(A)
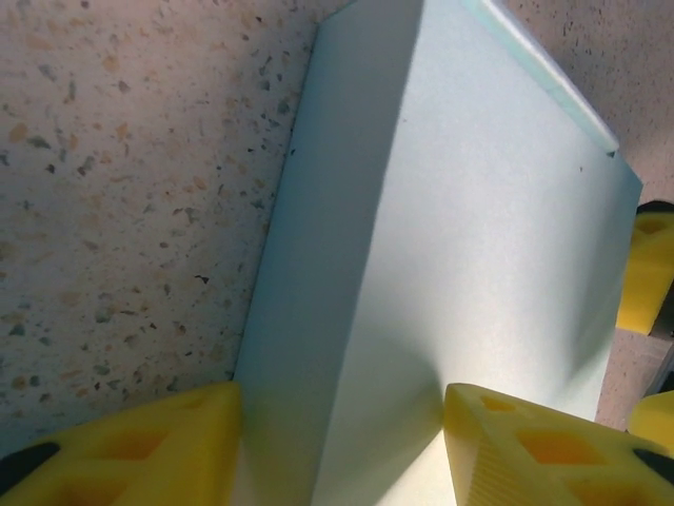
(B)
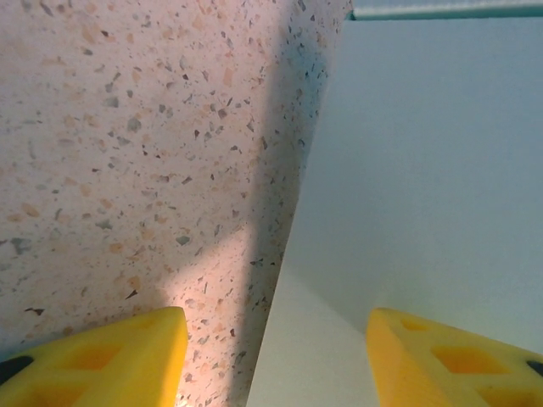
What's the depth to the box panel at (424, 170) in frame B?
around 0.092 m
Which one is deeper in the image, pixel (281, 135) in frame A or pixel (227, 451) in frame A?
pixel (281, 135) in frame A
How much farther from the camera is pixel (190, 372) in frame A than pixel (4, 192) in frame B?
0.032 m
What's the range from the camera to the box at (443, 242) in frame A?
around 0.087 m
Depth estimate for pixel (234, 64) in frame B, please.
around 0.104 m
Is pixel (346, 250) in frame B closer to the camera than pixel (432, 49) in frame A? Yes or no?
no
